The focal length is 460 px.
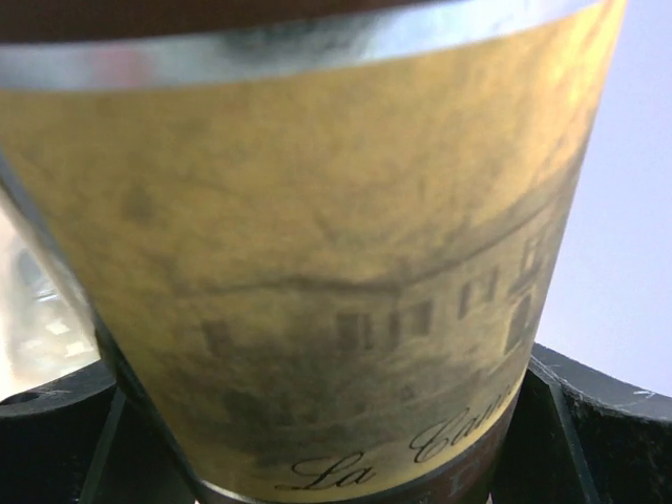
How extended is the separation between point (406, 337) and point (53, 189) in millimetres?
45

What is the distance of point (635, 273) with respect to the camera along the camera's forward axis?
1.836ft

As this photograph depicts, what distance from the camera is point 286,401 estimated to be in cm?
6.4

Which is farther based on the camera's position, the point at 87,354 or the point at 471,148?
the point at 87,354

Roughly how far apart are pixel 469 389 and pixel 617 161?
21.79 inches

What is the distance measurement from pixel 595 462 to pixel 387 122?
5.9 cm

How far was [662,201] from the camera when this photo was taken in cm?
51.2

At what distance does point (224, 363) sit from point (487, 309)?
37 millimetres

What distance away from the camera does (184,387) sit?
6.6 cm

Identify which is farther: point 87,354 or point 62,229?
point 87,354

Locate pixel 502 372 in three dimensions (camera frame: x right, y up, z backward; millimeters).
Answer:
(27, -20, -74)

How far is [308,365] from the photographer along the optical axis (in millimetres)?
60

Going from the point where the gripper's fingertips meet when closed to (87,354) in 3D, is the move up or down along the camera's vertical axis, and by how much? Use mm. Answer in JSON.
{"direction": "down", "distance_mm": 70}

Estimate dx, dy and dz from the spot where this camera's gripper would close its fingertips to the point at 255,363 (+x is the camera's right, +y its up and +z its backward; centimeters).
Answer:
(-1.2, 1.3, 8.7)

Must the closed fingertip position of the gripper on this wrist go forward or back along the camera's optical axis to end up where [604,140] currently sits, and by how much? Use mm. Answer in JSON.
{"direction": "forward", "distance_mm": 364}

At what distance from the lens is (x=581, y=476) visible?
0.225 ft

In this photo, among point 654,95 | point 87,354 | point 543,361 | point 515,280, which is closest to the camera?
point 515,280

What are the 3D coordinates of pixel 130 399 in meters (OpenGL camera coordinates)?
(-0.035, -0.025, -0.077)

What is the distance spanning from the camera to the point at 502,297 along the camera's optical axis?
0.210ft

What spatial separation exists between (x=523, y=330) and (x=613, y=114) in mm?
534

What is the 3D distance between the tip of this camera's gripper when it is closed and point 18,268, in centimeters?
43.5

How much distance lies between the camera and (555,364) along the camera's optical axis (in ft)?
0.300

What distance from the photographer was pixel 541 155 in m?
0.055

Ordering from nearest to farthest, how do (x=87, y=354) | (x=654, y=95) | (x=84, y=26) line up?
(x=84, y=26)
(x=87, y=354)
(x=654, y=95)

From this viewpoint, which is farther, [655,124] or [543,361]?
[655,124]

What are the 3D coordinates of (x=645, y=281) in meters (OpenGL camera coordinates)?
(0.389, -0.038, -0.559)
